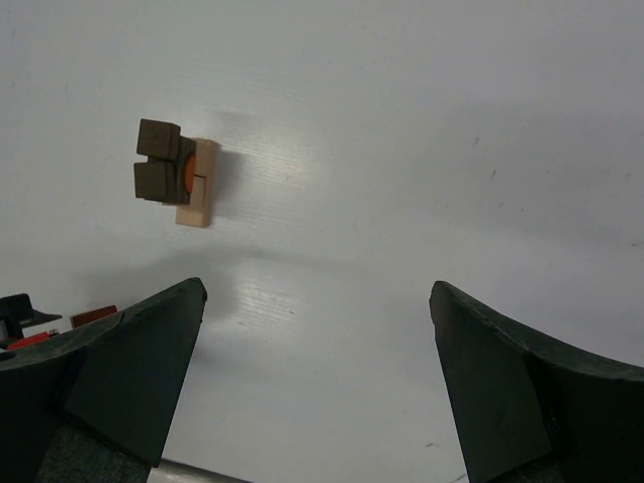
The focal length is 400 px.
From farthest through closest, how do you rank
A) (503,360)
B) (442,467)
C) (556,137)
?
1. (442,467)
2. (556,137)
3. (503,360)

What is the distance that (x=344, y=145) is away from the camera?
15.60 inches

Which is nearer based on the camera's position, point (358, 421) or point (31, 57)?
point (358, 421)

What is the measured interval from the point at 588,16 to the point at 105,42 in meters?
0.483

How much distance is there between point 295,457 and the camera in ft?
1.388

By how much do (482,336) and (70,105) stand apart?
1.616ft

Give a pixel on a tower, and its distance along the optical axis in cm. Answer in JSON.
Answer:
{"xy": [159, 180], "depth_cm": 33.3}

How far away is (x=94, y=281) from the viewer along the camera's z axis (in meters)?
0.444

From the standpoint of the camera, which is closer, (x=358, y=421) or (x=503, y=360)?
(x=503, y=360)

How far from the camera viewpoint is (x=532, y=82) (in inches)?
14.50

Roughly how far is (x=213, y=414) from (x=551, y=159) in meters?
0.433

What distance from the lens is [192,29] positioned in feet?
1.348

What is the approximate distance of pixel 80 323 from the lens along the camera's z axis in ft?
1.407

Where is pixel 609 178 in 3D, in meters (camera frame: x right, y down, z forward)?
(0.270, -0.059, 0.364)

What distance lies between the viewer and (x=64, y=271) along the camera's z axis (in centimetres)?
44.8

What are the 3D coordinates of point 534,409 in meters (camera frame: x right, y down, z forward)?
(0.039, 0.031, 0.073)

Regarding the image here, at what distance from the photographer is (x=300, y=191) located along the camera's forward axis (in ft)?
1.330

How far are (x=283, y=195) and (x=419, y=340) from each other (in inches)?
7.88
